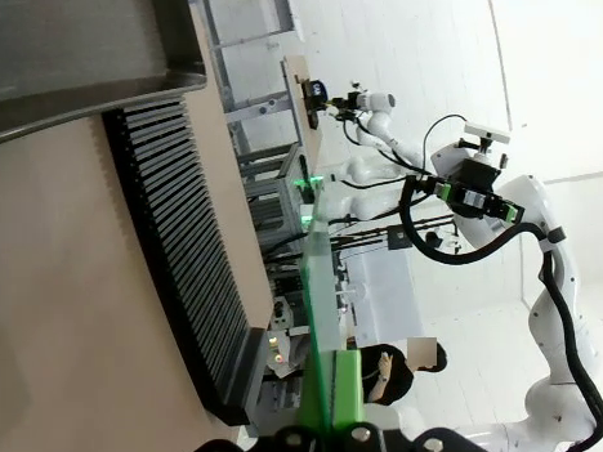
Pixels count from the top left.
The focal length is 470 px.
Seen from the camera, the spot at pixel x=567, y=153 lies further off than the spot at pixel x=316, y=103 by about 1.4 m.
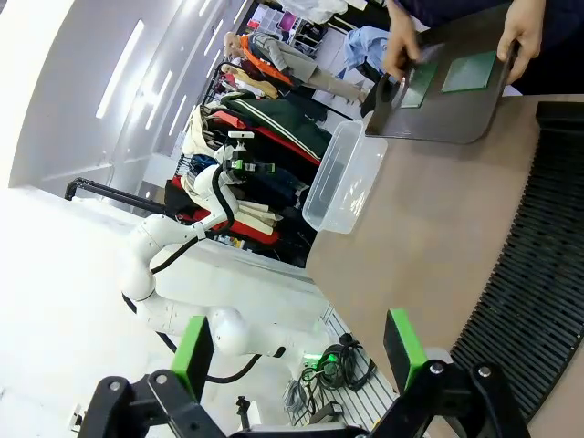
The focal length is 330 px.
Seen from the camera, the spot at pixel x=267, y=187 lies further off than the spot at pixel x=228, y=314 by about 1.1 m.
